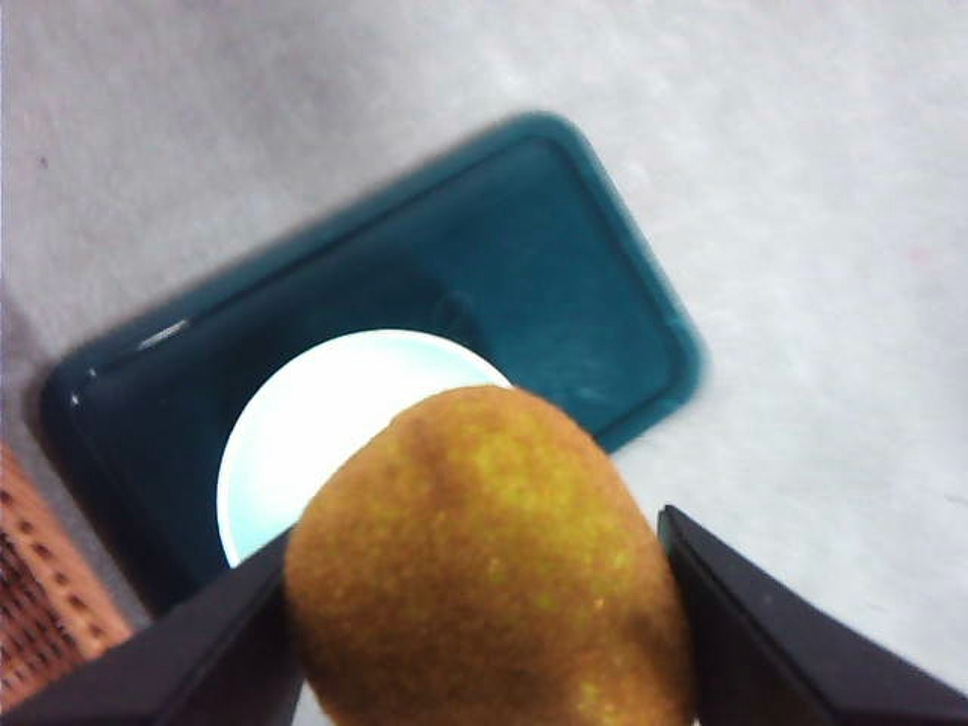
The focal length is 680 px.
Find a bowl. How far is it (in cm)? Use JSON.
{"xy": [325, 428], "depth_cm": 29.3}
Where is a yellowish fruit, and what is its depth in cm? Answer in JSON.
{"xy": [487, 564], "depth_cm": 8.3}
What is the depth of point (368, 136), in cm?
32.3
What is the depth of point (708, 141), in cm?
35.4
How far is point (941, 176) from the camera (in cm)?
37.7
